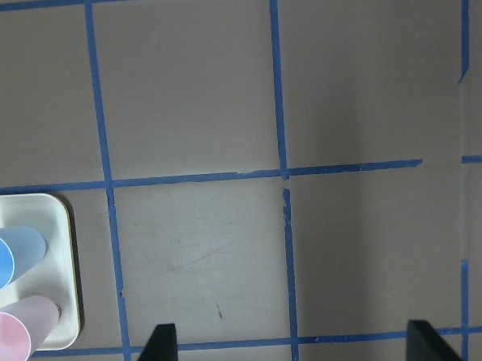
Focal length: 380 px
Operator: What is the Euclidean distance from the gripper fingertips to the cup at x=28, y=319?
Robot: 43.4 centimetres
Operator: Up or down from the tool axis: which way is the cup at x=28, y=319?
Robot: down
